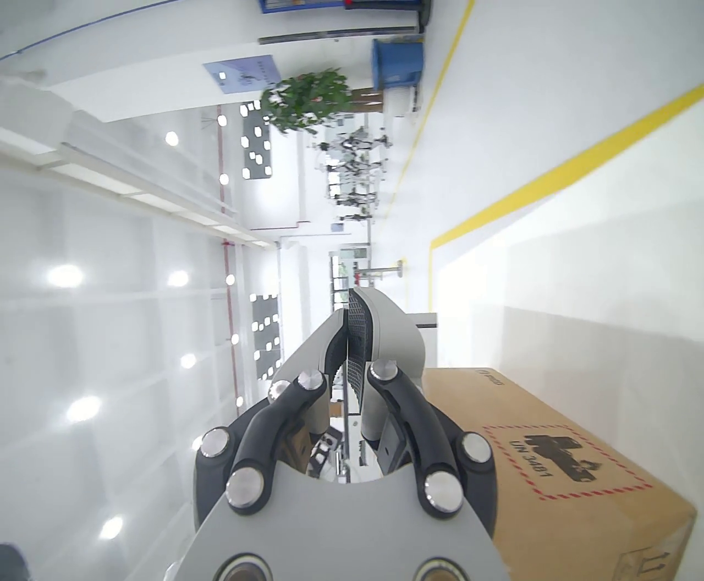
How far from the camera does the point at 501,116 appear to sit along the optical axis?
1434mm

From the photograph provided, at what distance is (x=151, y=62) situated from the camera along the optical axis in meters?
2.51

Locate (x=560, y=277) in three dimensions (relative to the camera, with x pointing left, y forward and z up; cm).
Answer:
(-23.3, 28.2, 1.7)

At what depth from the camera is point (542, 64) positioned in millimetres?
1070

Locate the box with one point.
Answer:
[551, 451]

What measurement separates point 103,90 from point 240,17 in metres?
1.83

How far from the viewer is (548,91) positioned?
3.456ft

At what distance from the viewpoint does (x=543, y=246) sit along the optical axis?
0.31m

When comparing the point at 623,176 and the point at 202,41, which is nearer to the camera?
the point at 623,176

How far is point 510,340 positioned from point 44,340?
525.8cm

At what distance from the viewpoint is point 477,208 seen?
1.75 meters

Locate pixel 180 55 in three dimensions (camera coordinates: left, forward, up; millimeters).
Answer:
(1639, 2463, 2384)

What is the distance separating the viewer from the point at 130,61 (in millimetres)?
2466

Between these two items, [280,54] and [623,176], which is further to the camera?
[280,54]

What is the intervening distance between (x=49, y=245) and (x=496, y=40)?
18.116 feet

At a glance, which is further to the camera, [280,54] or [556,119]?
[280,54]

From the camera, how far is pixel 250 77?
286.3cm

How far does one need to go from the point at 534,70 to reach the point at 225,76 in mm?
3098
